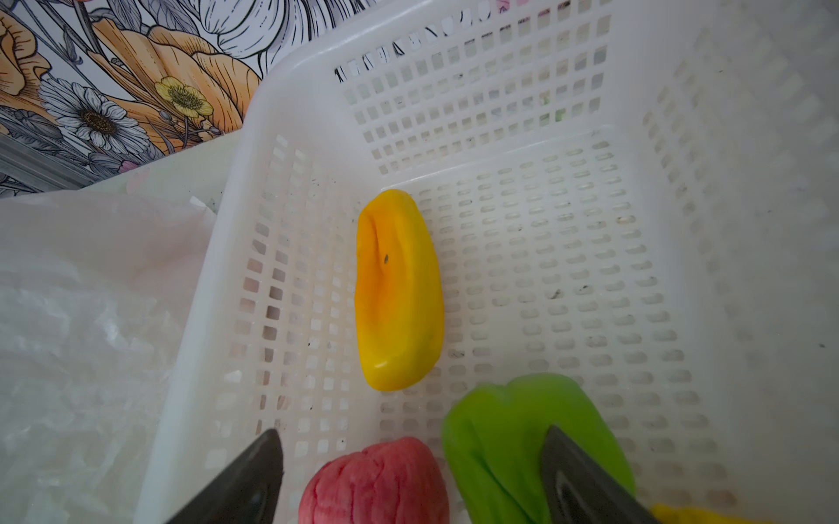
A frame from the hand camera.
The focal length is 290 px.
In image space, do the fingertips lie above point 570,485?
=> Yes.
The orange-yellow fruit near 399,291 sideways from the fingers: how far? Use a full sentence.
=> For the fingers to line up with the orange-yellow fruit near 399,291, the hand should shift 0.5cm to the left.
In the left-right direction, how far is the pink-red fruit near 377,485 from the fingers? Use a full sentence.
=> The lateral shift required before the jaws line up with the pink-red fruit near 377,485 is 1.3cm to the left.
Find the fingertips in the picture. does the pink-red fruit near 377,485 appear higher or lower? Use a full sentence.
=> The pink-red fruit near 377,485 is lower in the picture.
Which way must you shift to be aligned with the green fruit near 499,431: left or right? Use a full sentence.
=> To grasp the green fruit near 499,431, the jaws have to slide right.
